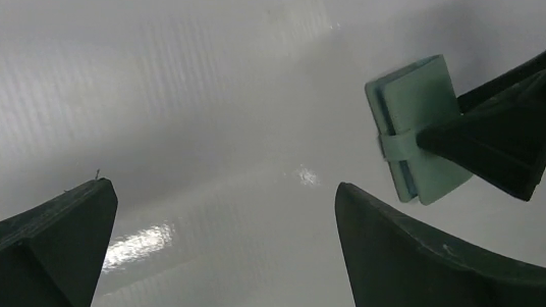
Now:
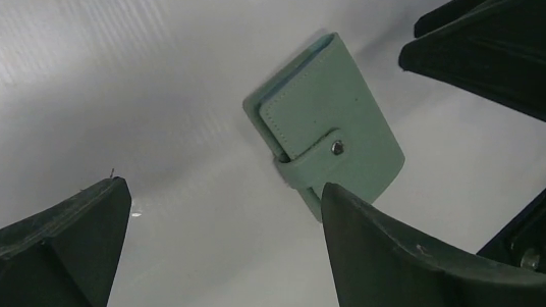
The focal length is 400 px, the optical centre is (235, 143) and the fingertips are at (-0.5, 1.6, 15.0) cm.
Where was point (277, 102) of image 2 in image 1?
[393, 87]
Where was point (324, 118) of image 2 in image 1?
[423, 109]
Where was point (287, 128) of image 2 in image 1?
[398, 107]
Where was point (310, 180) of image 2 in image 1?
[406, 154]
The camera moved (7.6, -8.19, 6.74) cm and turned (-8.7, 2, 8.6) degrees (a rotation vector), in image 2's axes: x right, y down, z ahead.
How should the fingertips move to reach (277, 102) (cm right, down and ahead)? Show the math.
Same point in image 1: (393, 87)
Lens distortion: small
With the camera's turn undone = (393, 87) rotated by (8.7, -2, -8.6) degrees = (368, 2)
Shift in y = 2 - 102 = -100 px
Pixels from centre = 2 - 143 = -141 px
Depth = (focal length * move down - pixels from centre * move ahead) / shift = (400 * (-8.19) - (-141) * 6.74) / (-100) = (-3276 - (-950.34)) / (-100) = -2325.66 / (-100) = 23.3 cm
Right of the camera = (x - centre x) * depth / focal length = (277 - 235) * 23.3 / 400 = 2.4 cm
Down from the camera = (y - centre y) * depth / focal length = (102 - 143) * 23.3 / 400 = -2.4 cm
From the fingertips = (right, down, depth) - fingertips = (2.4, -2.4, 23.3) - (-0.5, 1.6, 15.0) = (2.9, -4.0, 8.3) cm
Would closing now pinch that exact spot? no
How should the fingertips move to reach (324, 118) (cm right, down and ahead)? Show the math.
Same point in image 1: (423, 109)
Lens distortion: small
With the camera's turn undone = (423, 109) rotated by (8.7, -2, -8.6) degrees = (400, 20)
Shift in y = 20 - 118 = -98 px
Pixels from centre = 20 - 143 = -123 px
Depth = (focal length * move down - pixels from centre * move ahead) / shift = (400 * (-8.19) - (-123) * 6.74) / (-98) = (-3276 - (-829.02)) / (-98) = -2446.98 / (-98) = 25.0 cm
Right of the camera = (x - centre x) * depth / focal length = (324 - 235) * 25.0 / 400 = 5.6 cm
Down from the camera = (y - centre y) * depth / focal length = (118 - 143) * 25.0 / 400 = -1.6 cm
From the fingertips = (right, down, depth) - fingertips = (5.6, -1.6, 25.0) - (-0.5, 1.6, 15.0) = (6.1, -3.2, 10.0) cm
Would closing now pinch that exact spot? no
